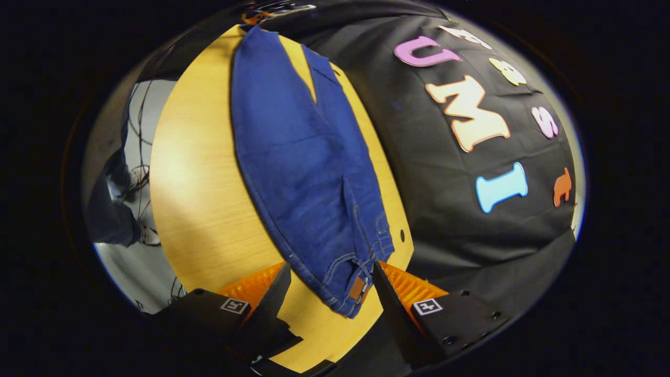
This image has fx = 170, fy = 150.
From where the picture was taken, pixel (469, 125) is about 19 in away.
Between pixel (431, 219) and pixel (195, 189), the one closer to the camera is pixel (195, 189).
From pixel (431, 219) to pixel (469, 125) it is 20 in.
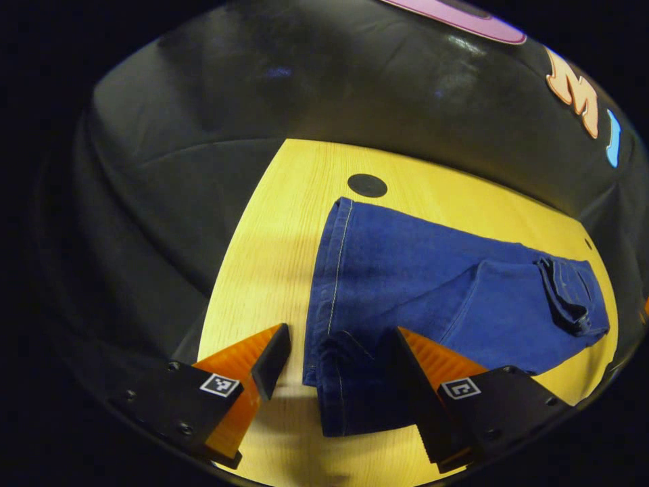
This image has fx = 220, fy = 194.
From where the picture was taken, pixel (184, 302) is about 19 in away.
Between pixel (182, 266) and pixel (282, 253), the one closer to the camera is pixel (282, 253).
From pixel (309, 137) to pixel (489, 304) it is 15 in.
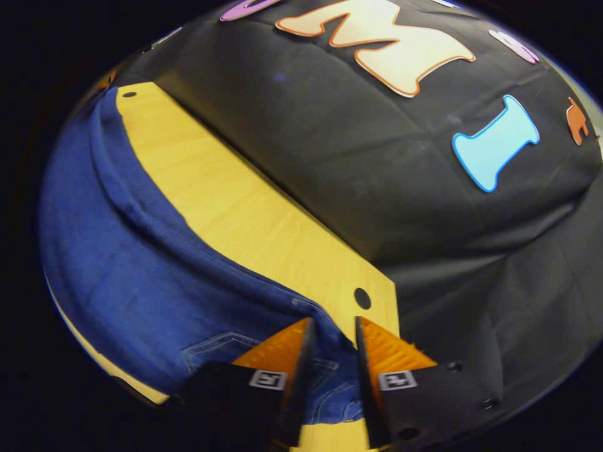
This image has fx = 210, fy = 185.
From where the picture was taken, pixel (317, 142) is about 14 in away.
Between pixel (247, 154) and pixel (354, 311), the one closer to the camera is pixel (354, 311).
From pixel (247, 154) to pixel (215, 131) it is 5 in.
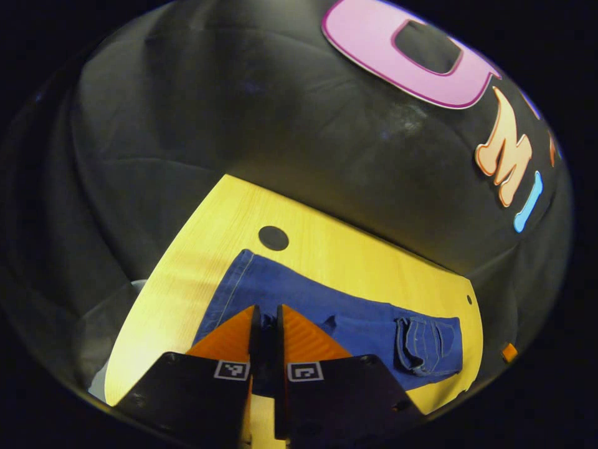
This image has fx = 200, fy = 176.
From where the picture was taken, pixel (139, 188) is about 14 in away.
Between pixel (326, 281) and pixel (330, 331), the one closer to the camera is pixel (330, 331).
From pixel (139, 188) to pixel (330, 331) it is 20 in.
